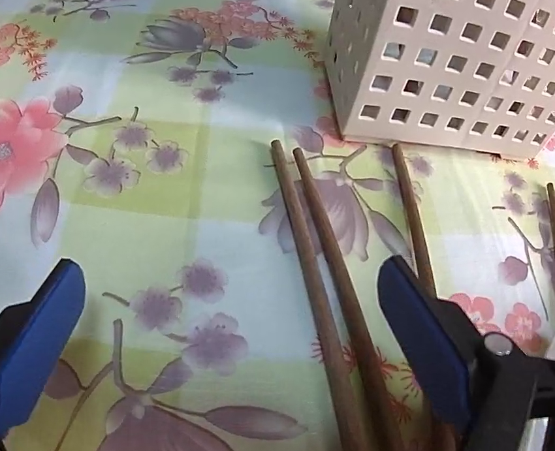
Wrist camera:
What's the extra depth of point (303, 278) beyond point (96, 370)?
3.5 cm
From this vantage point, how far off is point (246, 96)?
21.6 cm
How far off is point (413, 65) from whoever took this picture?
16.5 cm
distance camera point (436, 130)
20.0 cm
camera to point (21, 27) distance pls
22.5 cm
